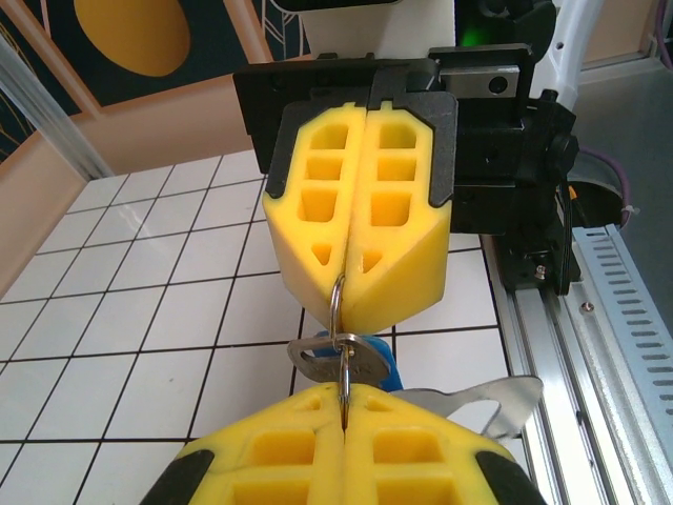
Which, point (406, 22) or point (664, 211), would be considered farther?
point (664, 211)

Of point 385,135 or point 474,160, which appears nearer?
point 385,135

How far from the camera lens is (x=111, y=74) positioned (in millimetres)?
720

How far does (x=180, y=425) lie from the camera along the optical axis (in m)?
0.41

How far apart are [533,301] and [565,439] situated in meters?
0.13

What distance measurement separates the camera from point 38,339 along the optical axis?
1.794 feet

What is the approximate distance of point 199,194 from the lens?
2.226 feet

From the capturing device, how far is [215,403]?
413mm

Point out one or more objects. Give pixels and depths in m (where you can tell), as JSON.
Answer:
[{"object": "aluminium rail", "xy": [605, 348], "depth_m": 0.349}, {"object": "flat silver key", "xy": [364, 364], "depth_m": 0.104}, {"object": "thin metal keyring", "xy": [337, 317]}]

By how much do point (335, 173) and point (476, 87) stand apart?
0.06m

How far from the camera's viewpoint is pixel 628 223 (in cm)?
42.5

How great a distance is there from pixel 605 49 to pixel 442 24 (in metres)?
0.65

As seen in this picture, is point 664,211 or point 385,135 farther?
point 664,211

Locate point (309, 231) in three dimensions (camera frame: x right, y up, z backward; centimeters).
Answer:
(-0.6, 0.6, -10.6)

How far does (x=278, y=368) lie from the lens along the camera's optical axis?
1.382 feet

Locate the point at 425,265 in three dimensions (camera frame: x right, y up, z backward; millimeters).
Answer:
(23, -3, -107)

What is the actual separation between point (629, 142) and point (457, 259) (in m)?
0.27

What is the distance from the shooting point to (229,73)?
70.2cm
